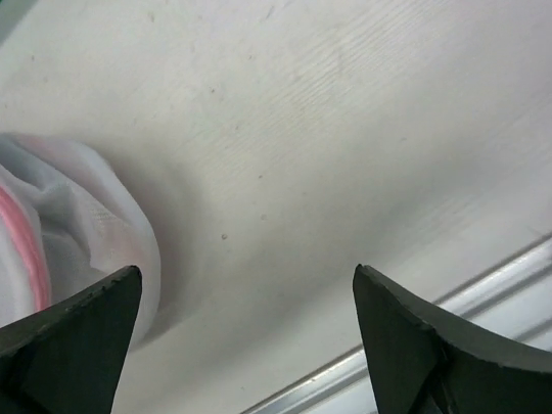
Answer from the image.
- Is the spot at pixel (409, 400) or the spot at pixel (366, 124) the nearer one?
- the spot at pixel (409, 400)
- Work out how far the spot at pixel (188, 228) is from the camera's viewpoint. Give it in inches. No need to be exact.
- 11 in
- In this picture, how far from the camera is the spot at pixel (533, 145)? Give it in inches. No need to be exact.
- 9 in
